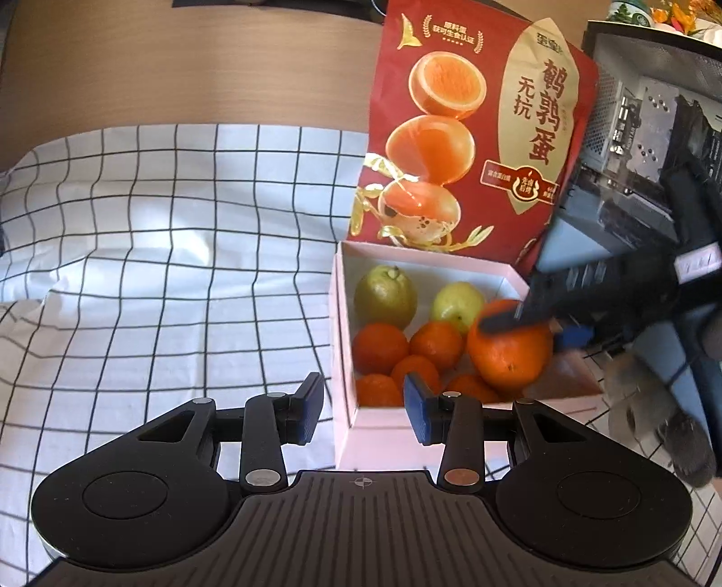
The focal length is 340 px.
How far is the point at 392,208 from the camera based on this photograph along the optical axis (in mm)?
348

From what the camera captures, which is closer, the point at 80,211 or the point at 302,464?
the point at 302,464

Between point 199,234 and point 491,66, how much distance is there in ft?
1.128

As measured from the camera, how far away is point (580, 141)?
1.078ft

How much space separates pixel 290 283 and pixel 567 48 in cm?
44.3

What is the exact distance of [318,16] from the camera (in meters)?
0.274

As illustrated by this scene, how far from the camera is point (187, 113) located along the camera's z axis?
11.67 inches

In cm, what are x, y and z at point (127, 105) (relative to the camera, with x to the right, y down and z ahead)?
(-26.0, -21.4, 26.1)

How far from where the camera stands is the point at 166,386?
227 mm

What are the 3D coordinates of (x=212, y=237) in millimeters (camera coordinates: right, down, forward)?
(-150, -61, 315)

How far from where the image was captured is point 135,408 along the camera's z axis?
0.202 m

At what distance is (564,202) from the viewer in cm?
44.2

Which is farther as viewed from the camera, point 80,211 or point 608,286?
point 80,211

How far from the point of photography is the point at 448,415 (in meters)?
0.099

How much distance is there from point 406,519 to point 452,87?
0.344 meters

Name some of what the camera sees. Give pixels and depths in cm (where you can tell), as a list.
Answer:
- computer case [650, 136]
- black-and-white checked cloth [158, 271]: 29.0 cm
- tall red snack bag [474, 136]: 30.0 cm
- pink box [388, 427]: 17.9 cm

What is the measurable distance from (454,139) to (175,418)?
327mm

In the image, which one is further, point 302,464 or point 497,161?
point 497,161
